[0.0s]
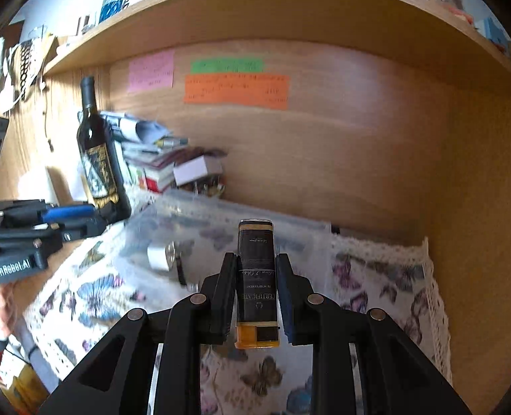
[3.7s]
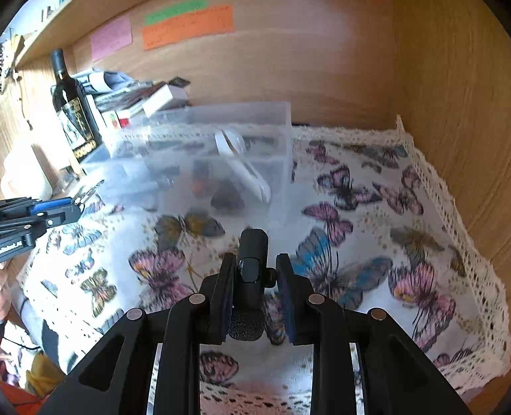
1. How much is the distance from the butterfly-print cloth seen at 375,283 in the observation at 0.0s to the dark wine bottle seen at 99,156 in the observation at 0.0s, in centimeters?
49.4 centimeters.
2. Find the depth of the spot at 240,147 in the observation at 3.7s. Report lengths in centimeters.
25.4 centimeters.
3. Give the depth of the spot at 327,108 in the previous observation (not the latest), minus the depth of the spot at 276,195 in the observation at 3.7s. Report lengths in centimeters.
11.9 centimeters.
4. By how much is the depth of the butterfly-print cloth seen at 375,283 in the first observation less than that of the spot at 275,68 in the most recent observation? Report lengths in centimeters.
6.3 centimeters.
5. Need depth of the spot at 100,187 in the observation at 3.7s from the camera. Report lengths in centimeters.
21.0 centimeters.
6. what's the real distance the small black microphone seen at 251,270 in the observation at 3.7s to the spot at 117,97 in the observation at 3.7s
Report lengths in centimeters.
39.6 centimeters.
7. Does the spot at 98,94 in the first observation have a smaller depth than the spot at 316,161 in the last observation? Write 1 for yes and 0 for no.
0
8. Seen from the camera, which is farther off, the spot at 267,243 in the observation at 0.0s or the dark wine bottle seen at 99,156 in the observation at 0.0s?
The dark wine bottle seen at 99,156 in the observation at 0.0s.
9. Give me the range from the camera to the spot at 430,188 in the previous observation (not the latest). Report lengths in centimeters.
28.9 centimeters.
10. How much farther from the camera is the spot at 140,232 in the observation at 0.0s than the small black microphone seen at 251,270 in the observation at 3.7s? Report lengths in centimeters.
21.3 centimeters.
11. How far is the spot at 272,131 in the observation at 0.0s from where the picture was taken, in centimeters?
35.0 centimeters.
